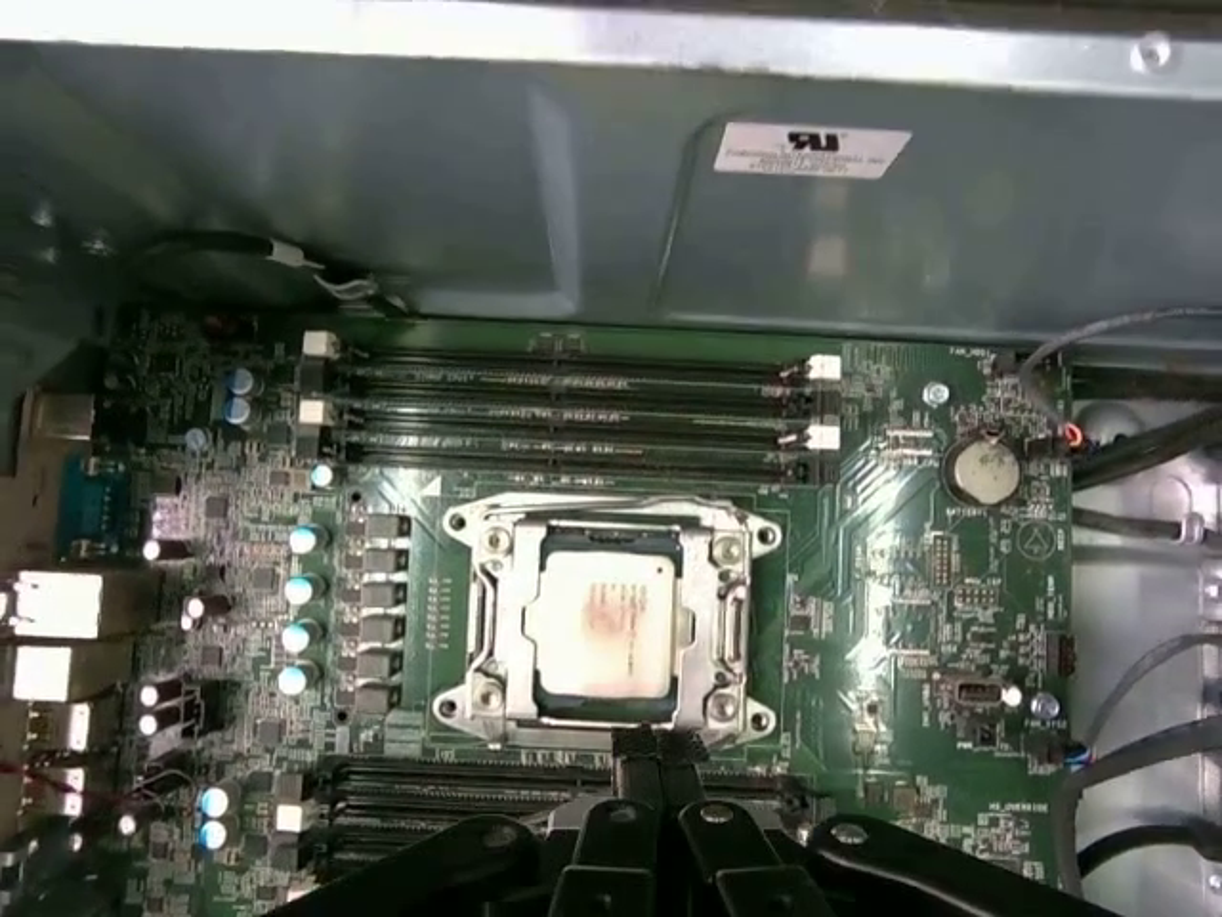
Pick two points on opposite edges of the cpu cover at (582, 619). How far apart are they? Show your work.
Actual size ~ 8.3 cm
Opposite edges: (468, 617), (749, 623)
Size in pixels = sqrt((749 - 468)**2 + (623 - 617)**2) = 281 px
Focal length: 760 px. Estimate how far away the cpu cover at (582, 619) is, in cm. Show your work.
Distance from the camera = focal length * actual size / size in pixels = 760 * 8.3 / 281 = 22.4 cm
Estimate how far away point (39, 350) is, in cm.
17.7
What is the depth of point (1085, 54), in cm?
8.8
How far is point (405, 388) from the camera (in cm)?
23.2
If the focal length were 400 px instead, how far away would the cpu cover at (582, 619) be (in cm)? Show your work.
Distance from the camera = focal length * actual size / size in pixels = 400 * 8.3 / 281 = 11.8 cm
